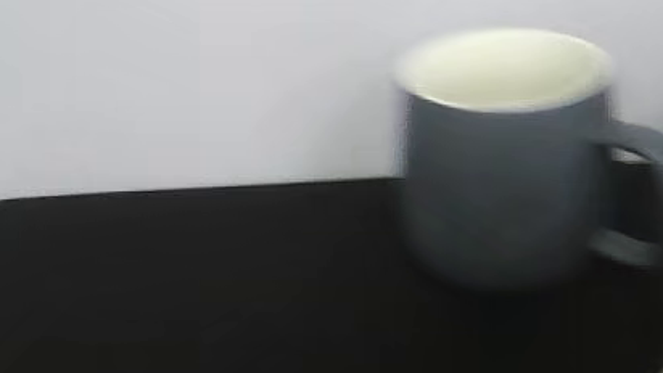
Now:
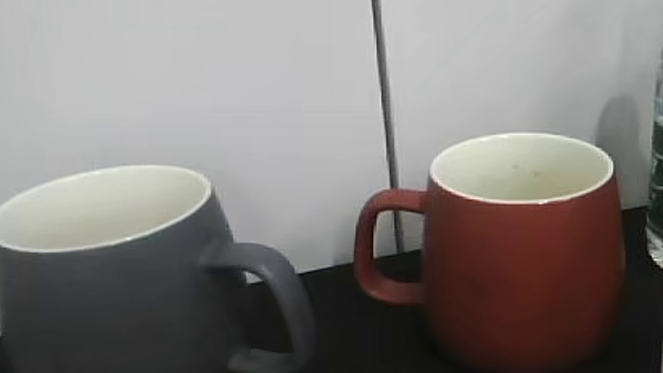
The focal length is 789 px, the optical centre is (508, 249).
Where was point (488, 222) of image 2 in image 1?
out of view
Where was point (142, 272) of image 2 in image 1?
[539, 138]
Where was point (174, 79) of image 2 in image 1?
out of view
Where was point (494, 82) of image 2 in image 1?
out of view
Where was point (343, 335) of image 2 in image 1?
out of view
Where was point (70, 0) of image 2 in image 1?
out of view
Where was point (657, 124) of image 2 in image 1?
out of view
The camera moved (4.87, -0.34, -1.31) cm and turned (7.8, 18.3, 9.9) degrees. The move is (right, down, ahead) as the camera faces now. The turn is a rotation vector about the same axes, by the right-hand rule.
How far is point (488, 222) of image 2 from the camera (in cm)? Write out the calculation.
Same point in image 1: out of view, so can't triangulate
Depth by eye ≈ 30.2 cm
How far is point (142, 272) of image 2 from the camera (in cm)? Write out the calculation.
Same point in image 1: (539, 138)
Lens distortion: small
Corrected for the turn = (539, 138) rotated by (-7.8, -18.3, -9.9) degrees = (272, 263)
Disparity in x = 272 - 142 = 130 px
Pixels from centre = 272 - 508 = -236 px
Depth = (focal length · move right - pixels from centre · move ahead) / disparity = (789 · 4.87 - (-236) · (-1.31)) / 130 = (3842.43 - 309.16) / 130 = 3533.27 / 130 = 27.2 cm
